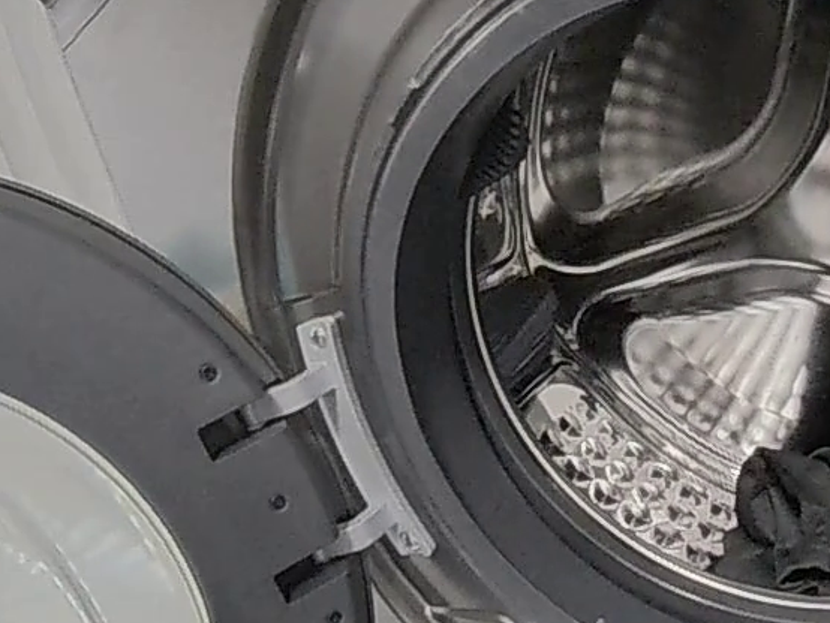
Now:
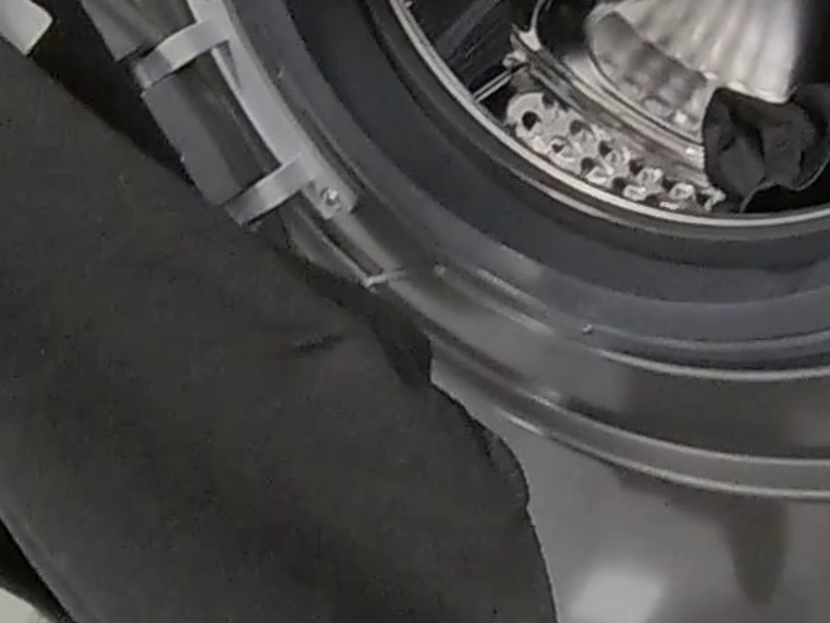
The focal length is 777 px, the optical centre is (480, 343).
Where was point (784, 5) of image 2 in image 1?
[806, 343]
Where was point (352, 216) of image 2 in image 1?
[428, 559]
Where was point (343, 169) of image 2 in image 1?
[427, 520]
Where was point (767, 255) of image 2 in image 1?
out of view
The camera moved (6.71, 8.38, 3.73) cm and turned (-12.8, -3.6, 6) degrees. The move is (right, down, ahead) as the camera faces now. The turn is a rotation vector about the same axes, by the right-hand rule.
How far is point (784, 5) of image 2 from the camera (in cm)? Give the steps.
In image 1: (806, 343)
Lens distortion: too large to triangulate
Depth ≈ 46.2 cm
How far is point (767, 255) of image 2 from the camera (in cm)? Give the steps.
In image 1: out of view, so can't triangulate
Depth ≈ 31.9 cm
